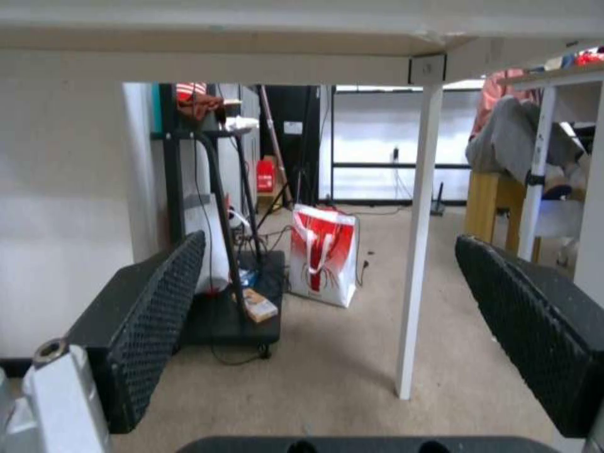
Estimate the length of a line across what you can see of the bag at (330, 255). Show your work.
True size: about 29.4 cm
Edges: (291, 254), (355, 257)
Apparent size = sqrt((355 - 291)^2 + (257 - 254)^2) = 64 px
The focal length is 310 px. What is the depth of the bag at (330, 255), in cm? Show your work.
Distance = focal length * true size / apparent size = 310 * 29.4 / 64 = 142.4 cm
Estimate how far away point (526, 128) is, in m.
1.349
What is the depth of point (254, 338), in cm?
103.5
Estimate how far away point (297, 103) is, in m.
2.754
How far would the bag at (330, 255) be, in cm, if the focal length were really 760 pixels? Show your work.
Distance = focal length * true size / apparent size = 760 * 29.4 / 64 = 349.1 cm
